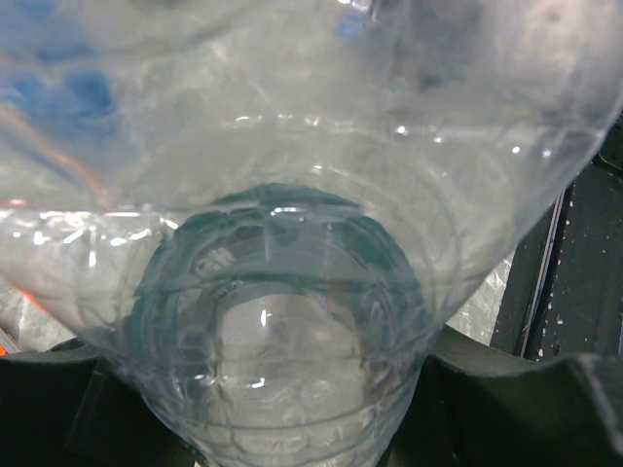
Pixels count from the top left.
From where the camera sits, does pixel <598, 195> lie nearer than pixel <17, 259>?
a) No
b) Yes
a) No
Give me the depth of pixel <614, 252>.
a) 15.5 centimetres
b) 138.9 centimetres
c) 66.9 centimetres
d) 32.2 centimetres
d) 32.2 centimetres
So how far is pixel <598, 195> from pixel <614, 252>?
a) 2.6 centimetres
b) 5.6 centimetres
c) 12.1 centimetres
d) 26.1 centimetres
b) 5.6 centimetres
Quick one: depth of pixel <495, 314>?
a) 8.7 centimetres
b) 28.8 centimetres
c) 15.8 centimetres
b) 28.8 centimetres
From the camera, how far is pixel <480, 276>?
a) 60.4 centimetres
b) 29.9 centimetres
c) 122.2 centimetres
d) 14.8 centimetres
b) 29.9 centimetres
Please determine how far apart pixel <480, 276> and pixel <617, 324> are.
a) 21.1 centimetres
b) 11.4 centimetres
b) 11.4 centimetres
